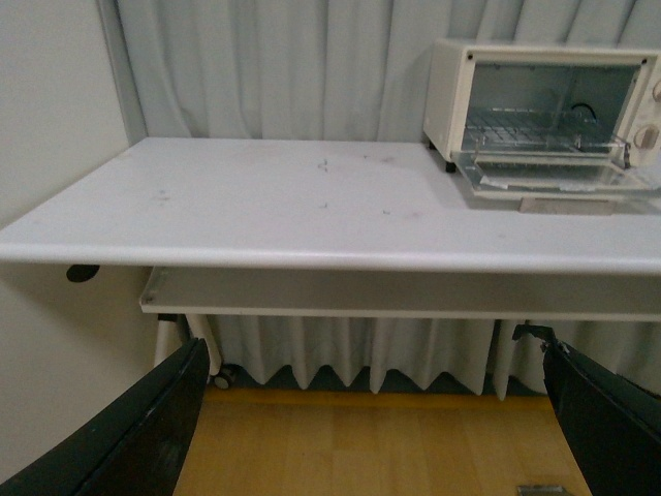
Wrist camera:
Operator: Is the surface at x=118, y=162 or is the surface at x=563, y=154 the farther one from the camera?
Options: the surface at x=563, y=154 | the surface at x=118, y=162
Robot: the surface at x=118, y=162
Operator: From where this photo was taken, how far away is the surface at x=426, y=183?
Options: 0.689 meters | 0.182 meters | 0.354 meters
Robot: 0.689 meters
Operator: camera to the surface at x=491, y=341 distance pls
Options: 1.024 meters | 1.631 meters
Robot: 1.024 meters
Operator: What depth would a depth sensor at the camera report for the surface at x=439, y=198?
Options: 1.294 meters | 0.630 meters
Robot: 0.630 meters
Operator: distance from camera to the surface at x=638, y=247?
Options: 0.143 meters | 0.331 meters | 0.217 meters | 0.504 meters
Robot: 0.504 meters
